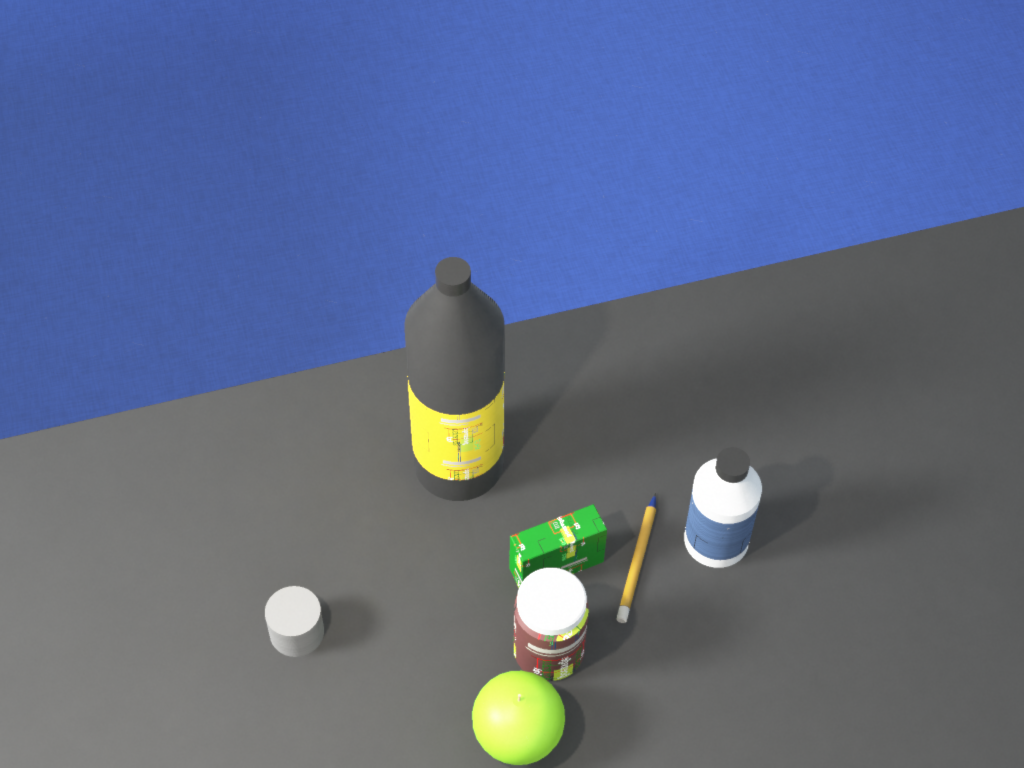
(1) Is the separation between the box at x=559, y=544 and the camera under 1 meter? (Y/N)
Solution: N.
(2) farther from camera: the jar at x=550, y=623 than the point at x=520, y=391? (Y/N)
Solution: N.
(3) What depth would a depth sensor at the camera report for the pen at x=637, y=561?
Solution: 1.69 meters.
